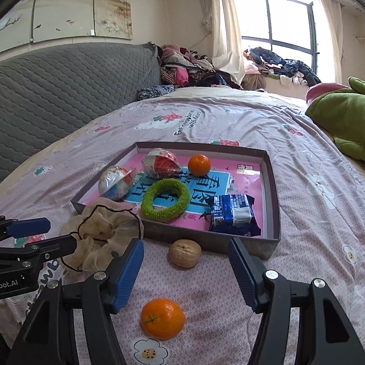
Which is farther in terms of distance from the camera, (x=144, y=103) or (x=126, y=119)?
(x=144, y=103)

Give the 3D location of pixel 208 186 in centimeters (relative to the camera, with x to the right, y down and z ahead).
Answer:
(4.2, 0.7, 28.1)

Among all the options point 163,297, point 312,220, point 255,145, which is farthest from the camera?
point 255,145

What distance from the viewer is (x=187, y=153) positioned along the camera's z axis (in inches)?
14.67

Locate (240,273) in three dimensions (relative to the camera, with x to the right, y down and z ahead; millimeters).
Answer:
(32, 50, 83)

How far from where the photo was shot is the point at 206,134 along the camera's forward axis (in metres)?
0.47

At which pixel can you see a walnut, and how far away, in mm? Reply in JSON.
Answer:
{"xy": [184, 253], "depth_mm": 163}

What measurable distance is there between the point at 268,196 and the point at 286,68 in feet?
9.45

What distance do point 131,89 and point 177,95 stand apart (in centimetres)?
37.3

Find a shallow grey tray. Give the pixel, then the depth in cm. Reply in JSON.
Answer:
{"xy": [216, 240], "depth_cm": 17.0}

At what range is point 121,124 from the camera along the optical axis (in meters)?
0.63

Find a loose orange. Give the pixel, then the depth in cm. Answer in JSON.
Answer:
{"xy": [163, 318], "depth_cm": 10.4}

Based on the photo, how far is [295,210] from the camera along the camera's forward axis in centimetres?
21.6

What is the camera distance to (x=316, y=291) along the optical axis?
0.159 feet

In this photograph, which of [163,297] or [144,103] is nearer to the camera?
[163,297]

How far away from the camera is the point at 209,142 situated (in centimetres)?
43.3

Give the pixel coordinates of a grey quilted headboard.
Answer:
[48, 93]

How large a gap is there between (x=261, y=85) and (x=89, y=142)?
256.5 centimetres

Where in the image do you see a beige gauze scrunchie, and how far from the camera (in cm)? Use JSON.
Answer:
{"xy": [102, 227], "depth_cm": 17.5}

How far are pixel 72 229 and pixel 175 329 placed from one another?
0.496 feet

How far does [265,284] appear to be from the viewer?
2.52 inches

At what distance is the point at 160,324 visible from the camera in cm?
10.1
